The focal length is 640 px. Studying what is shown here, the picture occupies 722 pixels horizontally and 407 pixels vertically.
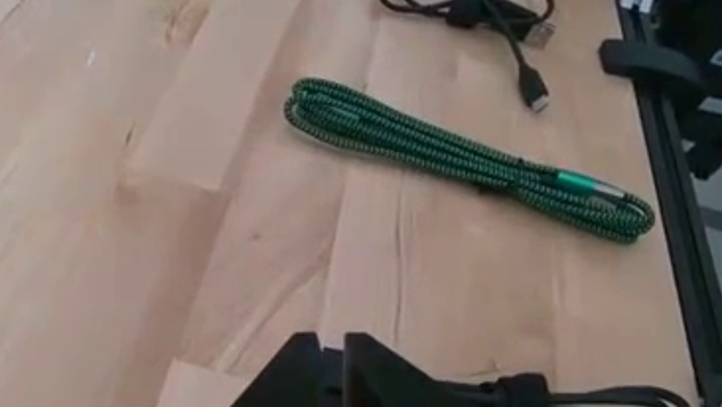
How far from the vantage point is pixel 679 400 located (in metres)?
0.232

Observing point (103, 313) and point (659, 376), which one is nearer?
point (103, 313)

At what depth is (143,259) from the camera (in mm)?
235

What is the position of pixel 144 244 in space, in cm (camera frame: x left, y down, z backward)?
(8.4, 1.6, -24.0)

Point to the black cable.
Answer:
(486,400)

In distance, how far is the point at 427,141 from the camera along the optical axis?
0.304 m

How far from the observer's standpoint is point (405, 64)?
1.172 ft

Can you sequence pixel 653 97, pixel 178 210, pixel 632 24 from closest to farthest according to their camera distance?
pixel 178 210
pixel 653 97
pixel 632 24

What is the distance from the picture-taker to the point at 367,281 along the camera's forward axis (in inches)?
10.05

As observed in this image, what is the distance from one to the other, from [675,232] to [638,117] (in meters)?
0.083

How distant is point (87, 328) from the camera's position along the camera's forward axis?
8.29 inches

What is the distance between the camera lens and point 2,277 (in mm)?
214

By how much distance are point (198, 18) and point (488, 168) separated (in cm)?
17.1

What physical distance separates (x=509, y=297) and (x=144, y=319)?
5.73 inches

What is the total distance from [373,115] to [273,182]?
0.060m

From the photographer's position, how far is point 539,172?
11.88 inches

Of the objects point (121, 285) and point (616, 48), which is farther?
point (616, 48)

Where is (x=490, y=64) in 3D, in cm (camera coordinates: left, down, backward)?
(-7.0, -7.7, -37.6)
